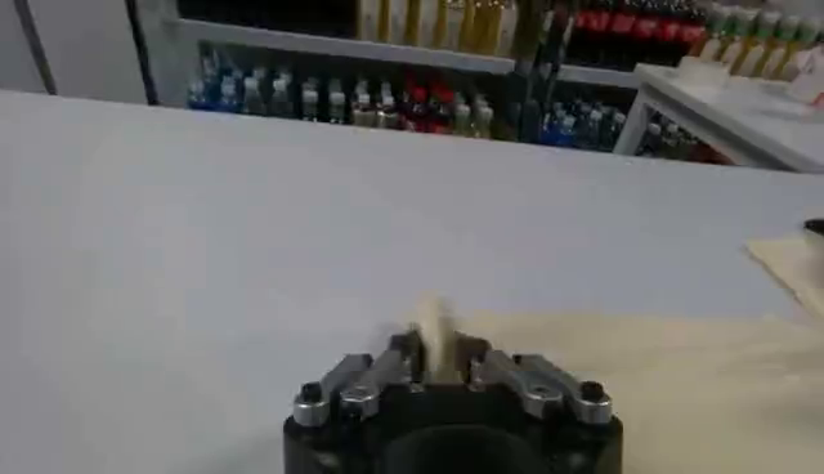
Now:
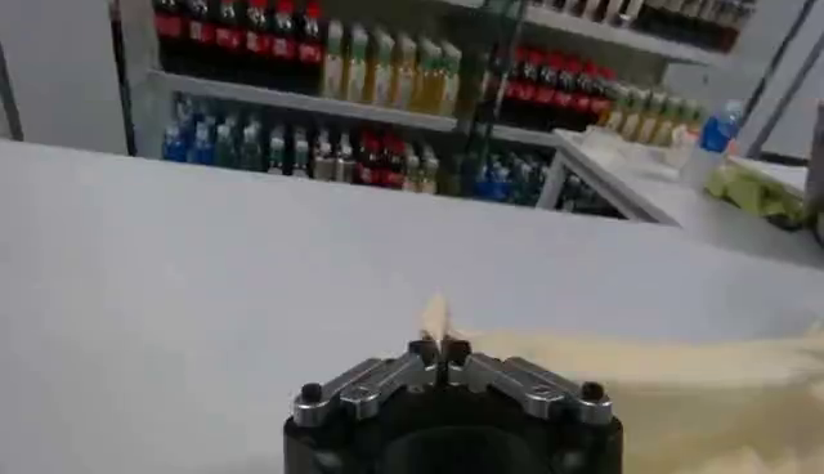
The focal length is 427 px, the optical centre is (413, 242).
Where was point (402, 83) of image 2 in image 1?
[450, 17]
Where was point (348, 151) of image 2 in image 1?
[389, 102]
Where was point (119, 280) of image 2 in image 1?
[47, 273]
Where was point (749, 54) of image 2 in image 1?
out of view
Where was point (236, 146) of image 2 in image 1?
[265, 100]
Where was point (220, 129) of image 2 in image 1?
[248, 82]
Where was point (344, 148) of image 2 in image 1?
[385, 99]
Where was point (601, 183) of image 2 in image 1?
[702, 124]
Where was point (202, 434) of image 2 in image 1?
out of view
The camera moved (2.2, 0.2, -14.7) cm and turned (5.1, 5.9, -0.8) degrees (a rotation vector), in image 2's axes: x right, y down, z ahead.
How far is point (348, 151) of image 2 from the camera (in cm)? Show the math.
In image 1: (389, 102)
Lens distortion: small
Corrected for the turn = (389, 102) rotated by (-5.1, -5.9, 0.8) degrees = (347, 141)
Disparity in y = 141 - 151 = -10 px
Pixels from centre = 141 - 242 = -101 px
Depth = (focal length × move down - pixels from centre × move ahead) / disparity = (427 × 0.2 - (-101) × (-14.7)) / (-10) = (85.4 - 1484.7) / (-10) = -1399.3 / (-10) = 139.9 cm
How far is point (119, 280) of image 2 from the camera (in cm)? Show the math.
In image 1: (47, 273)
Lens distortion: small
Corrected for the turn = (47, 273) rotated by (-5.1, -5.9, 0.8) degrees = (-42, 311)
Disparity in x = -42 - 119 = -161 px
Pixels from centre = -42 - 413 = -455 px
Depth = (focal length × move right - pixels from centre × move ahead) / disparity = (427 × 2.2 - (-455) × (-14.7)) / (-161) = (939.4 - 6688.5) / (-161) = -5749.1 / (-161) = 35.7 cm
